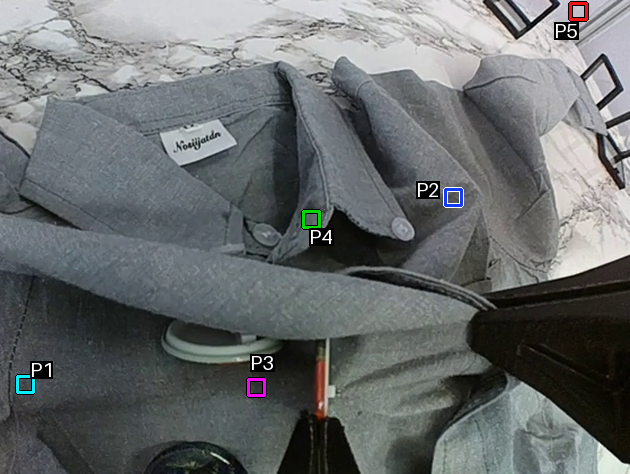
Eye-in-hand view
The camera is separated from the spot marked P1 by 10.8 cm.
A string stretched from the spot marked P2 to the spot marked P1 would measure 21.7 cm.
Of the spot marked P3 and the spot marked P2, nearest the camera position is the spot marked P3.
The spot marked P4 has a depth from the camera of 14.8 cm.
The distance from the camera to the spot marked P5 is 52.7 cm.
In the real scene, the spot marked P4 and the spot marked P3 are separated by 7.1 cm, point to point.
